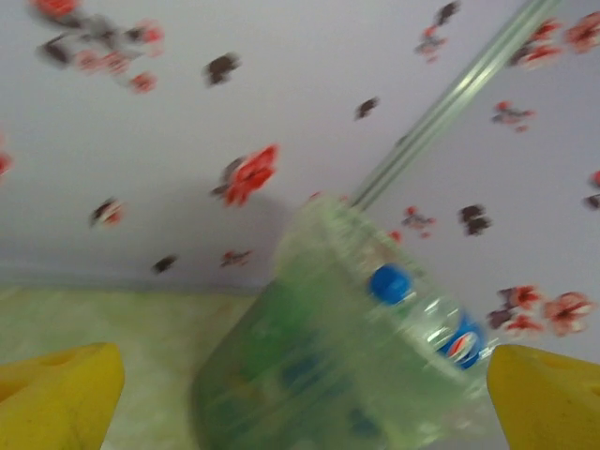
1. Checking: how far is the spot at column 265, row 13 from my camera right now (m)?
Measured from the camera, the spot at column 265, row 13 is 0.406 metres away.
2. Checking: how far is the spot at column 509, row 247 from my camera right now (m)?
Measured from the camera, the spot at column 509, row 247 is 0.612 metres away.
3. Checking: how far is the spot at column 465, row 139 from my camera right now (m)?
Measured from the camera, the spot at column 465, row 139 is 0.684 metres away.
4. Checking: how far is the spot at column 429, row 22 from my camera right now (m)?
Measured from the camera, the spot at column 429, row 22 is 0.552 metres away.
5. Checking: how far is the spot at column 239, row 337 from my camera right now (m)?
Measured from the camera, the spot at column 239, row 337 is 0.425 metres away.
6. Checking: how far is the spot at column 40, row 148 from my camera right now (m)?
Measured from the camera, the spot at column 40, row 148 is 0.368 metres away.
